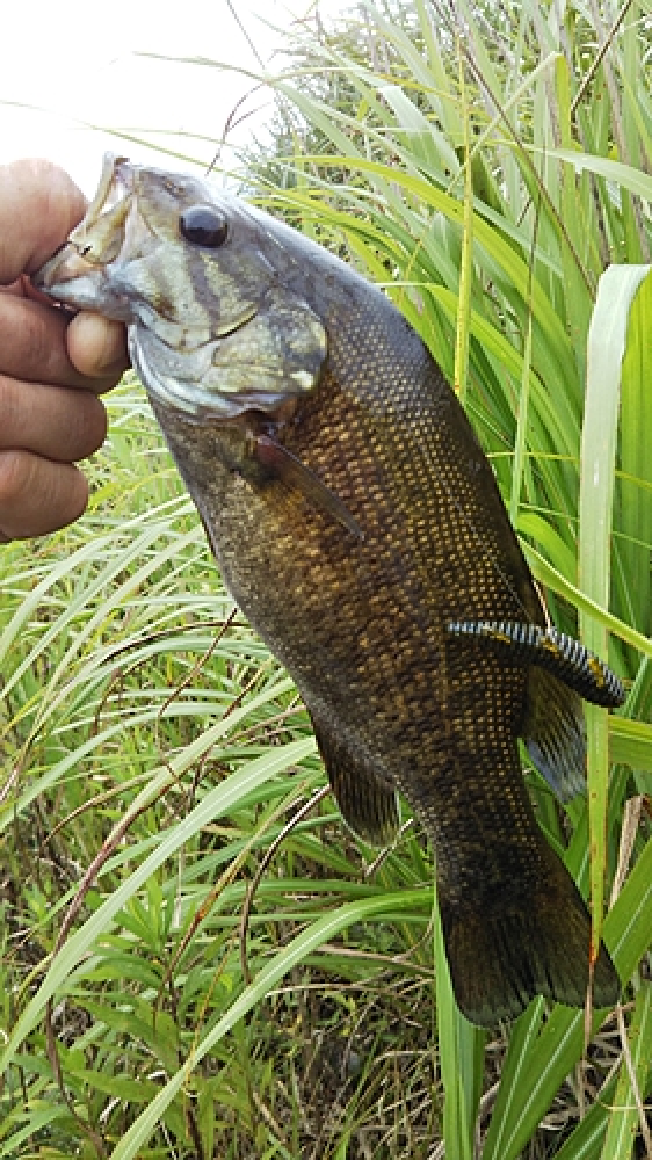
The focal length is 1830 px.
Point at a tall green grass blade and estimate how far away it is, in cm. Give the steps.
Position in the image: (599, 523)
Edges: (595, 954), (613, 267)
Span in pixels = sqrt((613 - 595)**2 + (954 - 267)**2) = 687 px
Real span ~ 19.0 cm
Depth = focal length * real span / span in pixels = 1830 * 19.0 / 687 = 50.6 cm
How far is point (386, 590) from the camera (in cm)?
54.1
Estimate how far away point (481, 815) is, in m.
0.57
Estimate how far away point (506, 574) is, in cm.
53.7
